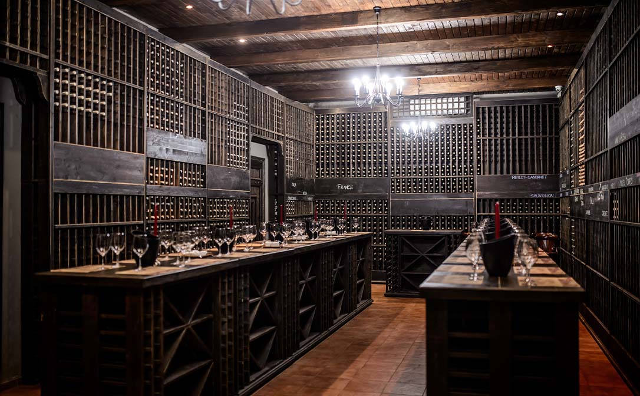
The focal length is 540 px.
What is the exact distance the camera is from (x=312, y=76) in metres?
8.77

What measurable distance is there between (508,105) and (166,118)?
6636mm

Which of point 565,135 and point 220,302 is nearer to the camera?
point 220,302

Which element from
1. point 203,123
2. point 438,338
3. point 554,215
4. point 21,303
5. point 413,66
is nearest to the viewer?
point 438,338

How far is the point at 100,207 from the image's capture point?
5.14m

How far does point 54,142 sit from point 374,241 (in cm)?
715

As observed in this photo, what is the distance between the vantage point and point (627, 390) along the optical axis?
4.21m

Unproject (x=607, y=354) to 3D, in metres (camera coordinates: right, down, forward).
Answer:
(2.83, 1.54, 5.32)

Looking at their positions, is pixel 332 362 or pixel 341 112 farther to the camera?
pixel 341 112

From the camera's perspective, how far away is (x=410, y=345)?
564cm

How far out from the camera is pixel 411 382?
4.37 meters

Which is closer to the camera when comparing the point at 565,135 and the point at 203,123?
the point at 203,123

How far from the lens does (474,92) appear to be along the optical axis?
33.6ft

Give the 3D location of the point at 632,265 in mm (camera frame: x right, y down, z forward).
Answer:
(2567, 555, 4434)

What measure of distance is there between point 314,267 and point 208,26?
3.12 metres

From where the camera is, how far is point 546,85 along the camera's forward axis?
30.1 ft

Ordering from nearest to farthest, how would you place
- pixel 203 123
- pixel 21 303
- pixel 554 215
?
pixel 21 303
pixel 203 123
pixel 554 215

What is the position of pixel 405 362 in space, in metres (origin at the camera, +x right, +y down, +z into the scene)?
(0.79, 1.52, 4.97)

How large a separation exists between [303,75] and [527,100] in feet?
14.1

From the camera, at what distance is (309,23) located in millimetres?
6105

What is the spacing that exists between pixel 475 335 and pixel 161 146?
14.5 ft

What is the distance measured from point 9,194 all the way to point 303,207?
20.9 ft

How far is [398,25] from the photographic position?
21.4 ft
